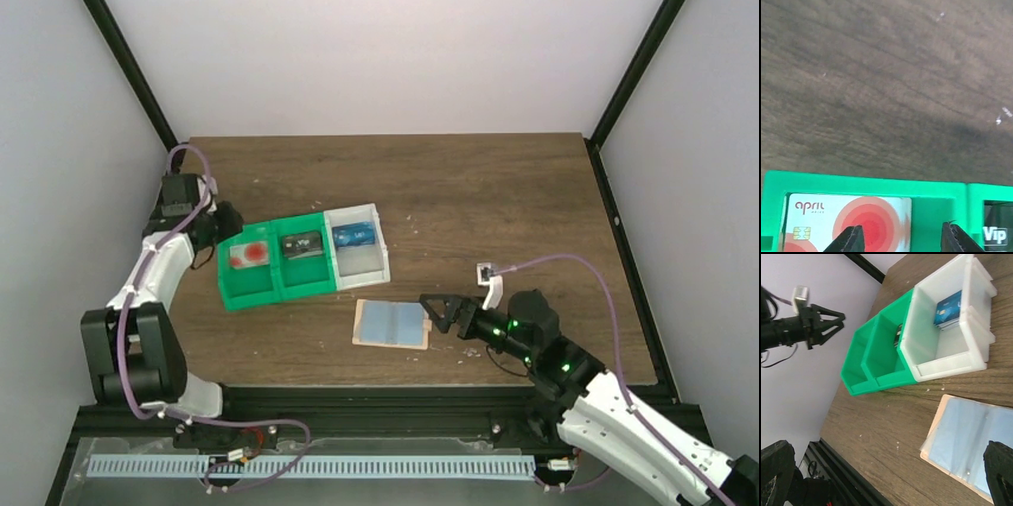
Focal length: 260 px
axial distance tip to the pale card at (x=819, y=224): 2.9 inches
lateral correction for the pale card at (x=819, y=224): left
